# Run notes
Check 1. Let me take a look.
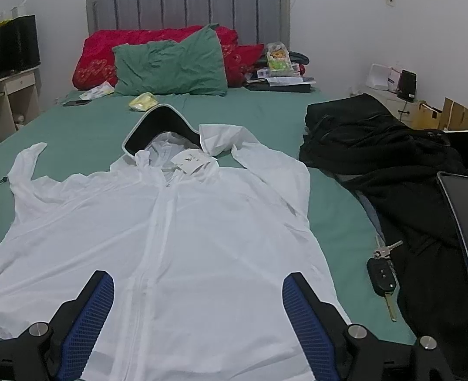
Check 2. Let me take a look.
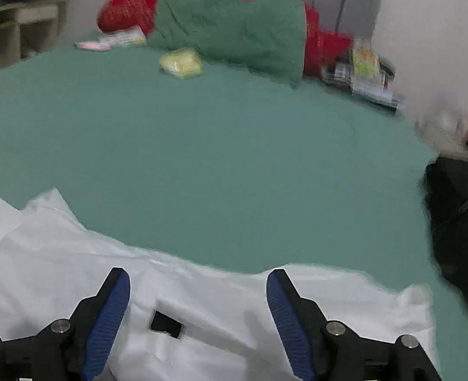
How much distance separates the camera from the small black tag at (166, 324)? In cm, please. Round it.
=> about 12 cm
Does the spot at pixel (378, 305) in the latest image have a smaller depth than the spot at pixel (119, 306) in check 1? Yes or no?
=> yes
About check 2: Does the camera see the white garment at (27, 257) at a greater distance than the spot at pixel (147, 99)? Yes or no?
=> no
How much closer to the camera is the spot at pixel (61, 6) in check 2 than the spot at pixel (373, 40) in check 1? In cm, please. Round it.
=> 60 cm
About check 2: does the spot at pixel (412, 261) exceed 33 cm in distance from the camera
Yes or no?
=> no
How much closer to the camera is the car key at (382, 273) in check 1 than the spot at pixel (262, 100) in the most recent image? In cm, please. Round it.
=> 14 cm
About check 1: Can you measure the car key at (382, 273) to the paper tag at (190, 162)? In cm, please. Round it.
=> about 41 cm
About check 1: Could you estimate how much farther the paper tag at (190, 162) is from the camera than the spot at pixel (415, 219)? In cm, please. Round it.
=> about 19 cm
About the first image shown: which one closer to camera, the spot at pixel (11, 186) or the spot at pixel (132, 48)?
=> the spot at pixel (11, 186)
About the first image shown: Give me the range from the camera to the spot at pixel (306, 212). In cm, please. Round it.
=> about 44 cm
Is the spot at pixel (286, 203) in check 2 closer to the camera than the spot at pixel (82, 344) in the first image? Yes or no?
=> no
